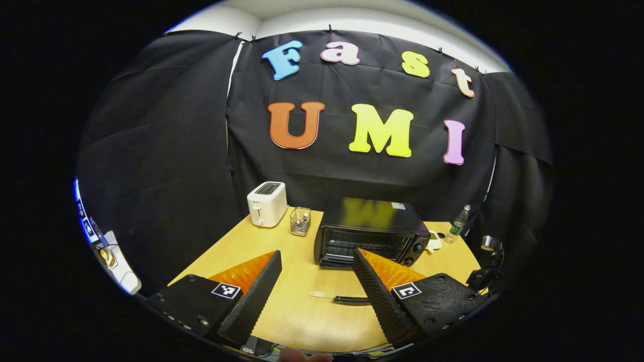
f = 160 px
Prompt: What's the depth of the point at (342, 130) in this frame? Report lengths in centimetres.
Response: approximately 74.9 centimeters

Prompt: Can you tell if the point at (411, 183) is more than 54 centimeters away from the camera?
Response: yep

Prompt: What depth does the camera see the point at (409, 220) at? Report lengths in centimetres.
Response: approximately 40.7 centimeters

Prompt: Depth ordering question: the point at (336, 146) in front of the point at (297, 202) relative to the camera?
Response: yep

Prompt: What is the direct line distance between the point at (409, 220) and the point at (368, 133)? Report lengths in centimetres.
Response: approximately 52.4 centimeters

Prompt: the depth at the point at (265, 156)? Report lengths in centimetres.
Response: approximately 83.0 centimeters

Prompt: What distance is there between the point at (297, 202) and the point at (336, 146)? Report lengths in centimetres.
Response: approximately 41.1 centimeters

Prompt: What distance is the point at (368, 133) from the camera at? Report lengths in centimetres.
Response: approximately 74.0 centimeters

